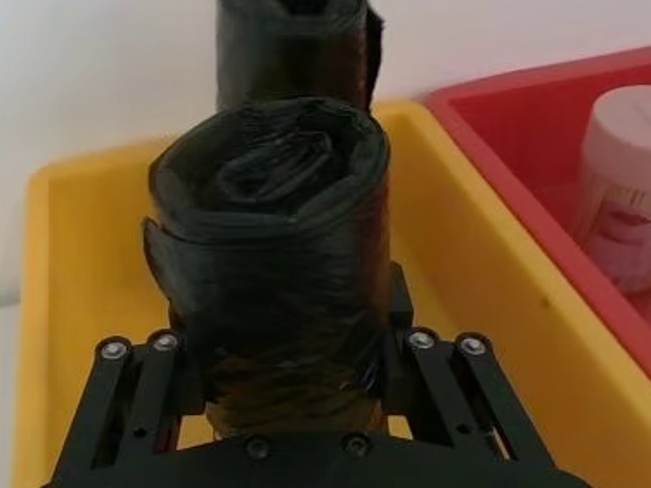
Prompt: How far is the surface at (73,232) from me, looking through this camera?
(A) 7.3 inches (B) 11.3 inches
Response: B

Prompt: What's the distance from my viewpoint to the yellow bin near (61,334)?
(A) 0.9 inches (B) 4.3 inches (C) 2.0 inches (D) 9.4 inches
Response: D

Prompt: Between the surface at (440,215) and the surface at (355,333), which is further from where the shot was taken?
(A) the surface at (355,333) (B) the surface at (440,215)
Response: B

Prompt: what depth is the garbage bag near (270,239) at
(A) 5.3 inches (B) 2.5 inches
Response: A

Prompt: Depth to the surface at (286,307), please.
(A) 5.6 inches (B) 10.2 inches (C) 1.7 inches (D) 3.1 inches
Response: A

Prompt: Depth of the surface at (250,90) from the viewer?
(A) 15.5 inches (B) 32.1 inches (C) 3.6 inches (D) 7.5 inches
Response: D

